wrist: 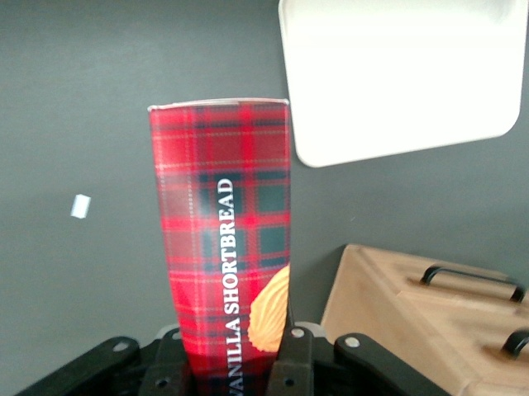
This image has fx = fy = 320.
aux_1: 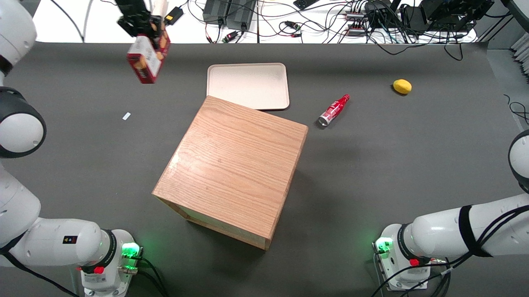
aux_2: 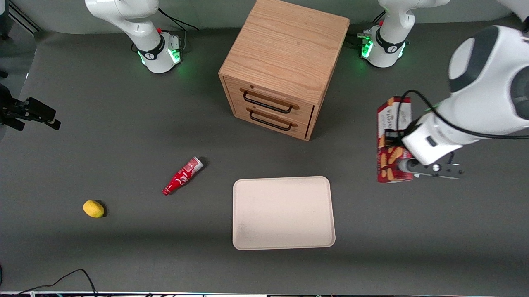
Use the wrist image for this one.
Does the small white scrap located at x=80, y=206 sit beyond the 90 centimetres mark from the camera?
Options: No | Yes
No
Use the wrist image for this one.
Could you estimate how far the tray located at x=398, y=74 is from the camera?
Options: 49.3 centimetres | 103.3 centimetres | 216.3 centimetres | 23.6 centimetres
49.3 centimetres
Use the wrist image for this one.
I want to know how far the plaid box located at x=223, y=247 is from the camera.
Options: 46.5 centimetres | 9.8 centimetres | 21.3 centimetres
9.8 centimetres
